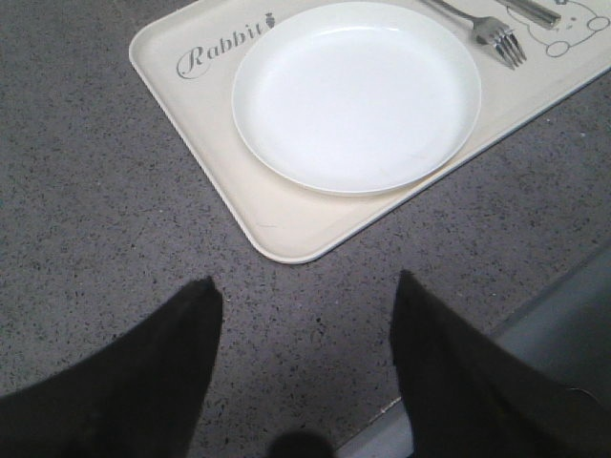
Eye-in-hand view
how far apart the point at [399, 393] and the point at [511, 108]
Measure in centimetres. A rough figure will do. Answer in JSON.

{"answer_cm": 22}

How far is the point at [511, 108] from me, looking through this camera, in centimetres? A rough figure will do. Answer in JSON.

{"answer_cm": 35}

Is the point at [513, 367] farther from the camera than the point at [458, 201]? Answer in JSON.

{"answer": false}

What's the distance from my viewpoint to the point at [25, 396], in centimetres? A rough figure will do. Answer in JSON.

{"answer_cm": 7}

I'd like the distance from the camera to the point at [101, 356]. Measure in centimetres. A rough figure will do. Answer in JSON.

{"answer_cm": 8}

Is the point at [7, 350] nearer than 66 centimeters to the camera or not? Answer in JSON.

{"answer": true}

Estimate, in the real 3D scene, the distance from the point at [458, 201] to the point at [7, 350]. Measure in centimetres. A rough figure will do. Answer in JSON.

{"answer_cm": 31}

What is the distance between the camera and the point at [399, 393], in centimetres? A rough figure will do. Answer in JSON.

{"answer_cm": 27}

